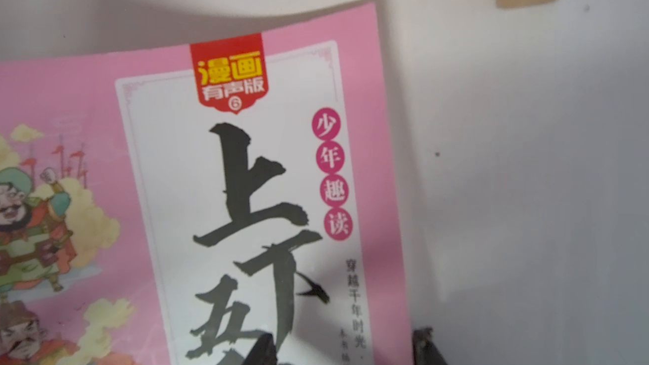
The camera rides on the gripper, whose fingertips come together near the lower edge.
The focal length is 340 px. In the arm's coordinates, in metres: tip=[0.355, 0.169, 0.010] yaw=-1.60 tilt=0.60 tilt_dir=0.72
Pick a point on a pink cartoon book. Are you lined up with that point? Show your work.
Pink cartoon book: pixel (77, 232)
Spot straight below the gripper: (346, 346)
Gap right in the picture: about -0.081 m
Gap up in the picture: about 0.029 m
Picture right, in the arm's axes = (cos(yaw), sin(yaw)) = (cos(-1.60), sin(-1.60)) = (-0.029, -1.000)
Picture up, in the arm's axes = (-sin(yaw), cos(yaw)) = (1.000, -0.029)
Move = gap right * picture right + gap up * picture up = -0.081 * (-0.029, -1.000) + 0.029 * (1.000, -0.029) = (0.031, 0.080) m
Goal = tip + move = (0.355, 0.169) + (0.031, 0.080) = (0.386, 0.249) m
Distance to move = sqrt(0.031^2 + 0.080^2) = 0.086 m
Lined up (within 0.02 m)? 0.086 >= 0.02, so no
